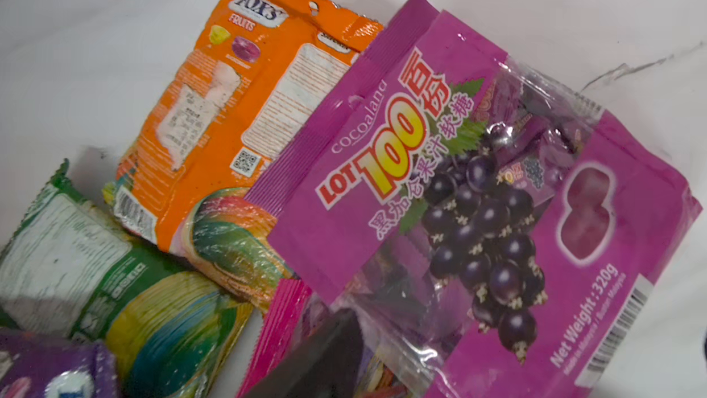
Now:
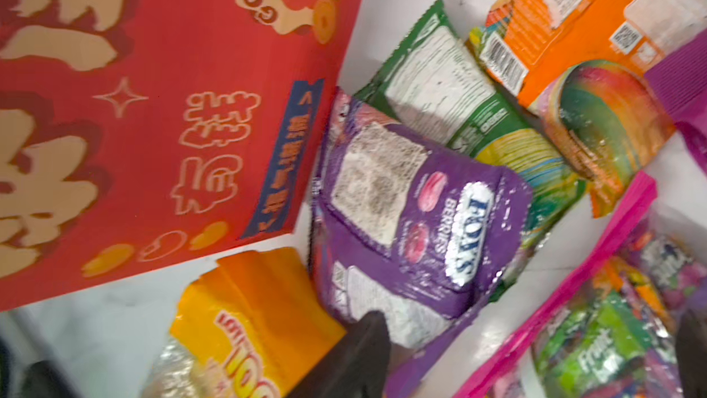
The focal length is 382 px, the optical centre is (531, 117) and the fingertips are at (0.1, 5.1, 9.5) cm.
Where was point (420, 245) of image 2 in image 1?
out of view
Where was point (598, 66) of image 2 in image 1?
[223, 195]
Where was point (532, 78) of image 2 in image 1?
[162, 223]
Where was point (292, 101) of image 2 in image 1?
out of view
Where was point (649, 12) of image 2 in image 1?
[264, 134]
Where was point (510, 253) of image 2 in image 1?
out of view
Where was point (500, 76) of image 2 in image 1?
[137, 229]
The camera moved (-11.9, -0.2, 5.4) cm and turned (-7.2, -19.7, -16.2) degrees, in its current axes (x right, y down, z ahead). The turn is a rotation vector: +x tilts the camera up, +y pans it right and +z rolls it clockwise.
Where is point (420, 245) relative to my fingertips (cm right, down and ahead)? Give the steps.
In image 1: out of view, so can't triangulate
Depth by eye ≈ 17.9 cm
Right of the camera ≈ -5.2 cm
Down from the camera ≈ 5.6 cm
From the fingertips = (right, down, depth) - fingertips = (-5.2, 5.6, 17.9) - (0.1, 5.1, 9.5) = (-5.3, 0.5, 8.4) cm
If I closed now, would that point be between the fingertips? no
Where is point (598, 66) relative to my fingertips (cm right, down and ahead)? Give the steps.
In image 1: (223, 195)
Lens distortion: small
Without the rotation = (223, 195) rotated by (7.2, 19.7, 16.2) degrees = (397, 81)
Parallax in x = 397 - 598 = -201 px
Pixels from centre = 397 - 531 = -134 px
Depth = (focal length · move right - pixels from centre · move ahead) / parallax = (382 · (-11.9) - (-134) · 5.4) / (-201) = (-4545.8 - (-723.6)) / (-201) = -3822.2 / (-201) = 19.0 cm
Right of the camera ≈ 3.3 cm
Down from the camera ≈ -2.4 cm
From the fingertips = (right, down, depth) - fingertips = (3.3, -2.4, 19.0) - (0.1, 5.1, 9.5) = (3.2, -7.5, 9.5) cm
If I closed now, would that point be between the fingertips? no
